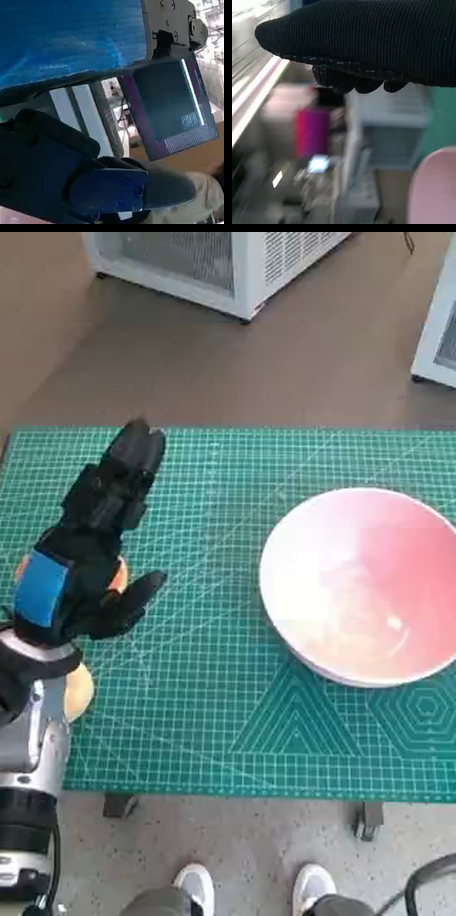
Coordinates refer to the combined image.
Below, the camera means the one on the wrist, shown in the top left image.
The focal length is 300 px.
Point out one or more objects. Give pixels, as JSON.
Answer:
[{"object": "person", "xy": [199, 192]}]

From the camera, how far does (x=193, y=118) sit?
4.472 feet

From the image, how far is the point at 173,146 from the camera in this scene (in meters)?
1.412

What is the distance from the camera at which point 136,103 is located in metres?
1.375

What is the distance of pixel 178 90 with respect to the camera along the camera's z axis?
1338 mm

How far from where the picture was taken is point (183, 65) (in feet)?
4.302

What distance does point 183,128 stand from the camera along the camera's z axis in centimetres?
138.2

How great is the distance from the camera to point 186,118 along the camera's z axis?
1367mm

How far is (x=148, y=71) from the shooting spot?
4.368 ft
